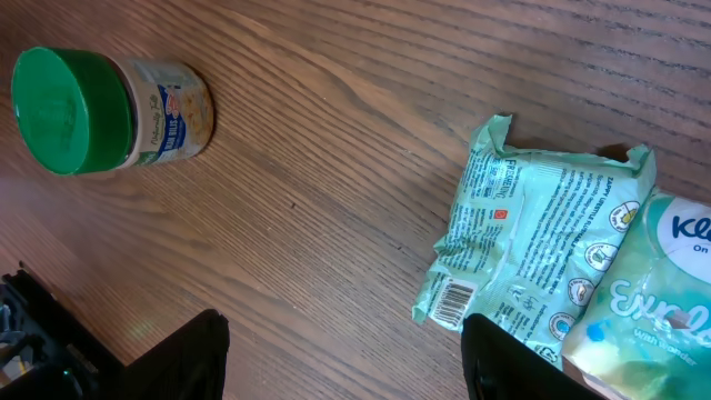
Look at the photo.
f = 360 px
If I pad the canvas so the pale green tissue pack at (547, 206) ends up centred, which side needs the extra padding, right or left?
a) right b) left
a)
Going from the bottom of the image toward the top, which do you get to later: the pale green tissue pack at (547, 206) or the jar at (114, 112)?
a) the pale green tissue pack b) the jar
b)
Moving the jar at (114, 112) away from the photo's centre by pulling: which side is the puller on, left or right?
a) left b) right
a)
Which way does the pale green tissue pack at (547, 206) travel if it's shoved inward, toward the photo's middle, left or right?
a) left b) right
a)
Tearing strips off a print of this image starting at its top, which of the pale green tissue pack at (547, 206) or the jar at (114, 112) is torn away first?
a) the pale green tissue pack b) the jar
b)
